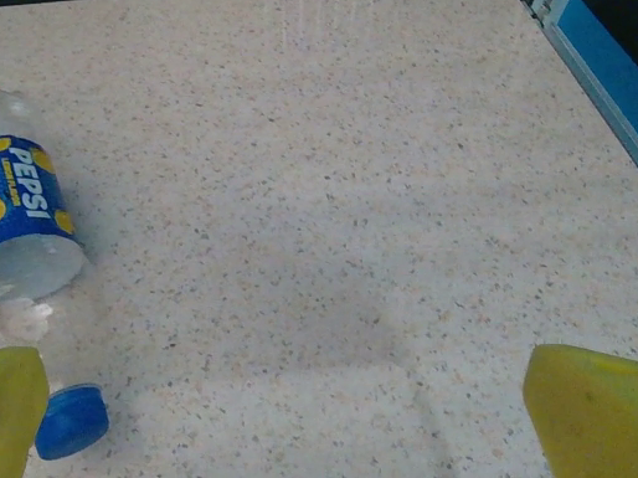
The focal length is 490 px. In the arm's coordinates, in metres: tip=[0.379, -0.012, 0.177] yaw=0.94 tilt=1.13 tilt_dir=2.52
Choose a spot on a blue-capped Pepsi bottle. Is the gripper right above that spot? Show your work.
Blue-capped Pepsi bottle: pixel (32, 287)
Going straight down, the gripper lands: below the image
Gap right in the image ≈ -0.115 m
Gap up in the image ≈ 0.072 m
Image right, in the arm's axes = (cos(yaw), sin(yaw)) = (cos(0.94), sin(0.94)) = (0.590, 0.808)
Image up, in the arm's axes = (-sin(yaw), cos(yaw)) = (-0.808, 0.590)
Move = gap right · image right + gap up · image up = -0.115 · (0.590, 0.808) + 0.072 · (-0.808, 0.590) = (-0.126, -0.050) m
Target = tip + move = (0.379, -0.012) + (-0.126, -0.050) = (0.253, -0.062) m
Length of the move = √((-0.126)² + (-0.050)²) = 0.136 m
Lined up (within 0.02 m)? 0.136 ≥ 0.02, so no
